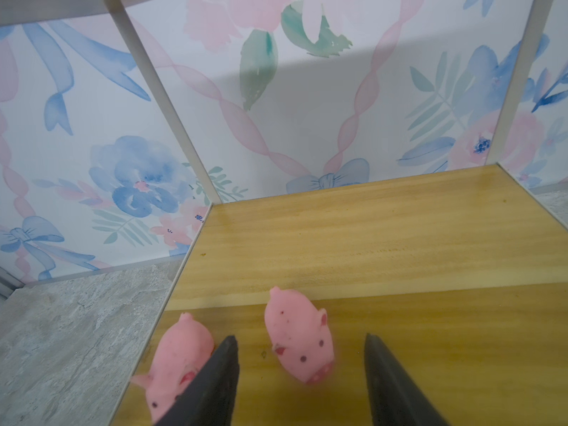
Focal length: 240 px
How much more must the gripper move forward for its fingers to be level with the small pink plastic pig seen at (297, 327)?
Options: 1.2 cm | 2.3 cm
2.3 cm

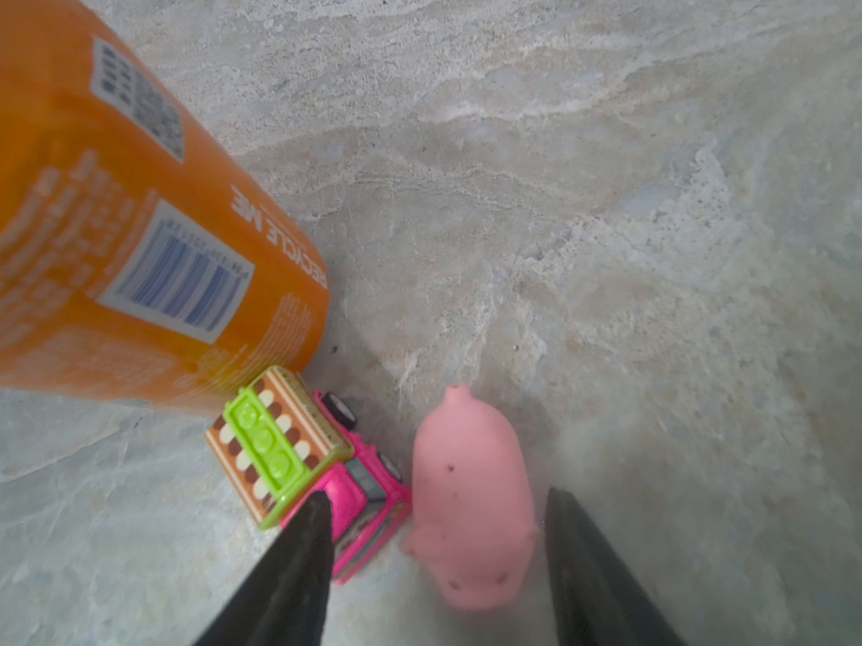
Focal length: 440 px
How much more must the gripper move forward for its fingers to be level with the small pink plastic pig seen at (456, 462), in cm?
1.3 cm

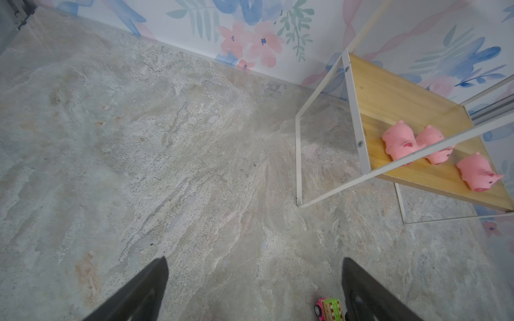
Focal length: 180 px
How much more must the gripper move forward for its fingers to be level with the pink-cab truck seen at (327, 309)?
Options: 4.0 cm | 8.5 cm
8.5 cm

